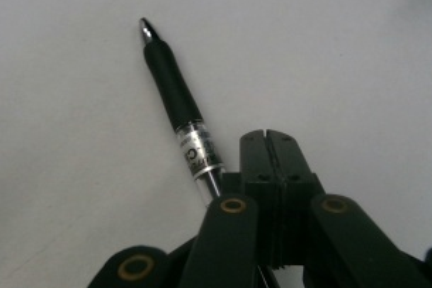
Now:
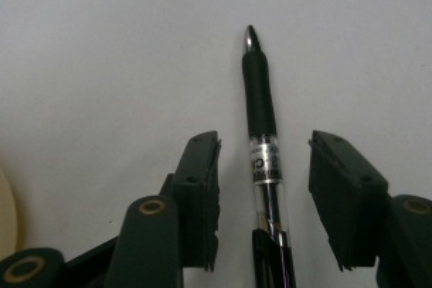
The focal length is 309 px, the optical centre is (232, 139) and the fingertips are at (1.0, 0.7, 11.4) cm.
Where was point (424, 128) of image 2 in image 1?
[344, 118]
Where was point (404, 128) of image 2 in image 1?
[324, 119]
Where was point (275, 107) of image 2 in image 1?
[194, 95]
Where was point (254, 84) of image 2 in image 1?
[163, 73]
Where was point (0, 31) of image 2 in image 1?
out of view
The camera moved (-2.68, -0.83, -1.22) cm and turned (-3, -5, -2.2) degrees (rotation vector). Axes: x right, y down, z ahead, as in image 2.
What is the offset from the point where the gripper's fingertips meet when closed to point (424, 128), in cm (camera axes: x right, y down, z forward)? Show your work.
In image 1: (344, 118)
Lens distortion: small
With the camera's turn undone = (344, 118) rotated by (3, 5, 2.2) degrees = (377, 106)
Disparity in x = 377 - 424 = -47 px
Pixels from centre = 377 - 232 = 145 px
Depth = (focal length · move right - pixels from centre · move ahead) / disparity = (309 · (-2.68) - 145 · (-1.22)) / (-47) = (-828.12 - (-176.9)) / (-47) = -651.22 / (-47) = 13.9 cm
Right of the camera = (x - centre x) · depth / focal length = (424 - 232) · 13.9 / 309 = 8.6 cm
Down from the camera = (y - centre y) · depth / focal length = (128 - 139) · 13.9 / 309 = -0.5 cm
Offset = (right, down, depth) - fingertips = (8.6, -0.5, 13.9) - (1.0, 0.7, 11.4) = (7.6, -1.2, 2.5) cm
Between the fingers? no
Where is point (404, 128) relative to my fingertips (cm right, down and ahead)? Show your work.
In image 1: (324, 119)
Lens distortion: small
With the camera's turn undone = (324, 119) rotated by (3, 5, 2.2) degrees = (356, 106)
Disparity in x = 356 - 404 = -48 px
Pixels from centre = 356 - 232 = 124 px
Depth = (focal length · move right - pixels from centre · move ahead) / disparity = (309 · (-2.68) - 124 · (-1.22)) / (-48) = (-828.12 - (-151.28)) / (-48) = -676.84 / (-48) = 14.1 cm
Right of the camera = (x - centre x) · depth / focal length = (404 - 232) · 14.1 / 309 = 7.8 cm
Down from the camera = (y - centre y) · depth / focal length = (128 - 139) · 14.1 / 309 = -0.5 cm
Offset = (right, down, depth) - fingertips = (7.8, -0.5, 14.1) - (1.0, 0.7, 11.4) = (6.8, -1.2, 2.7) cm
Between the fingers? no
